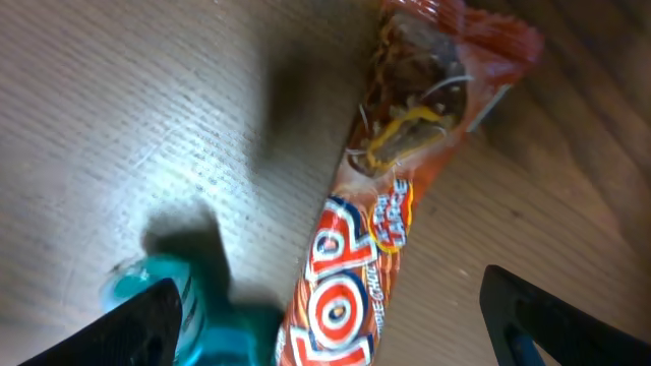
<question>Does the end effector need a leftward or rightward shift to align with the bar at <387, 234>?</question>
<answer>The bar at <387, 234> is positioned to the gripper's right.</answer>
